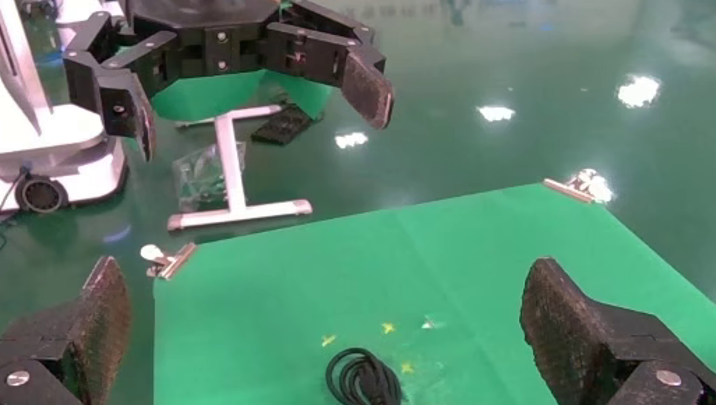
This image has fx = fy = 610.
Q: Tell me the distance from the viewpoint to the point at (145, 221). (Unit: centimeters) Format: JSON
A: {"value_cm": 228.9}
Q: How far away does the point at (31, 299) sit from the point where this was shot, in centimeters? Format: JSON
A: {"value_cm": 187.3}
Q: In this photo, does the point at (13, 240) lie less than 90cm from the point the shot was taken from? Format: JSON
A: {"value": false}
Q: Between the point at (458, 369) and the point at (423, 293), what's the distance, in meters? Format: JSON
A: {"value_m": 0.121}
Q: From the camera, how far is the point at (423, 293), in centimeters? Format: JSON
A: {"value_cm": 71.6}
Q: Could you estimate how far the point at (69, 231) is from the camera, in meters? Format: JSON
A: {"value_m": 2.222}
